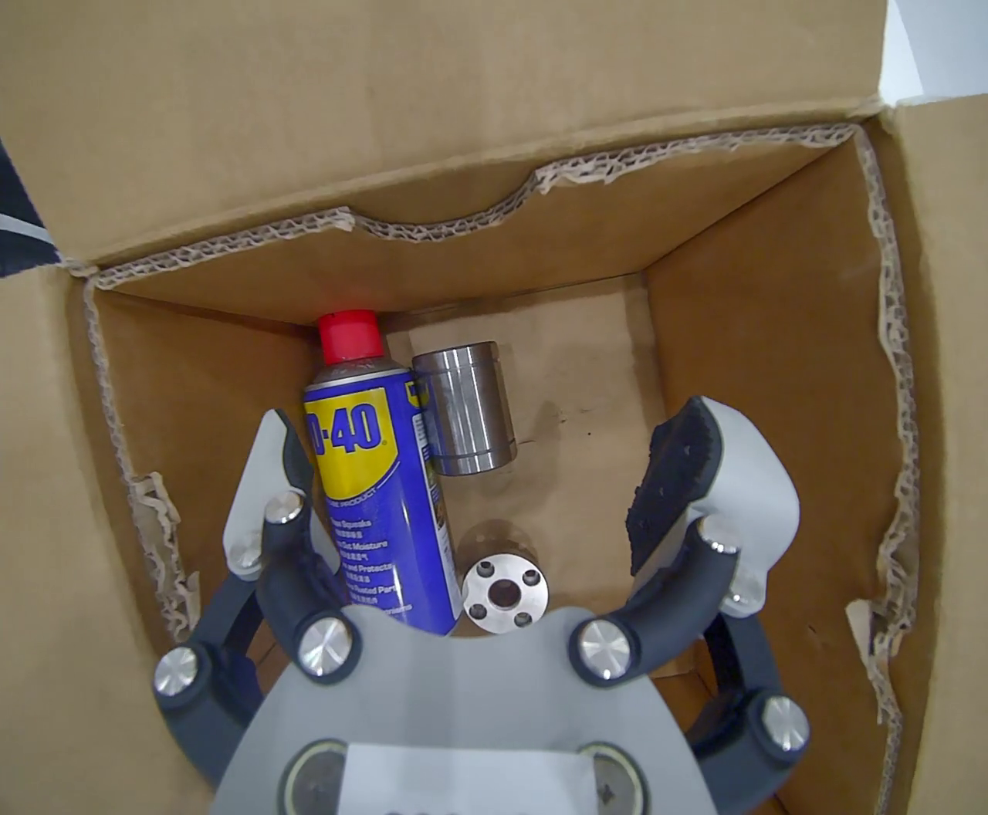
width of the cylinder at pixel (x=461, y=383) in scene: 5 centimetres
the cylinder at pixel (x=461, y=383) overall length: 7 centimetres
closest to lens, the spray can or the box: the box
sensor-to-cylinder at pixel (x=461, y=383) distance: 20 centimetres
